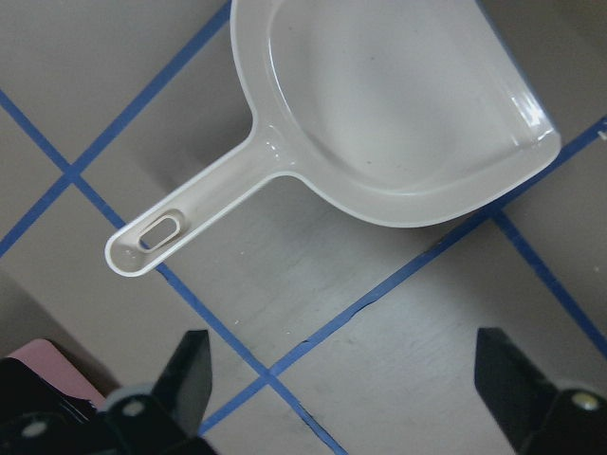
- true distance the spot at 305,395 to the spot at 227,329: 94mm
- more distant of the spot at 466,64 / the spot at 184,250: the spot at 184,250
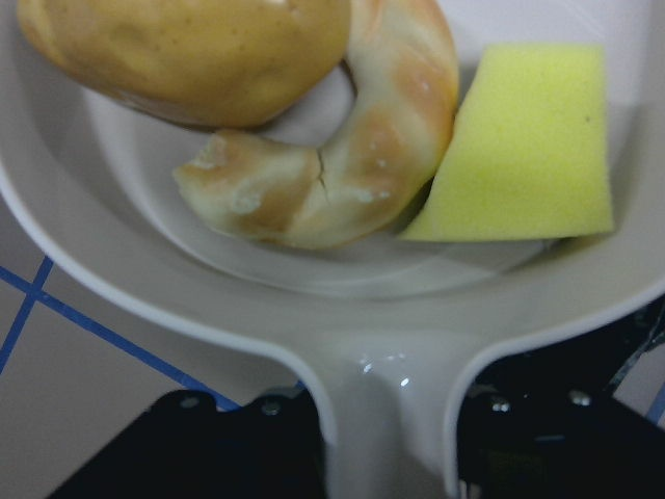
- true distance the spot at 507,428 to the spot at 18,460: 448mm
- more distant of the spot at 379,62 / the spot at 507,428: the spot at 379,62
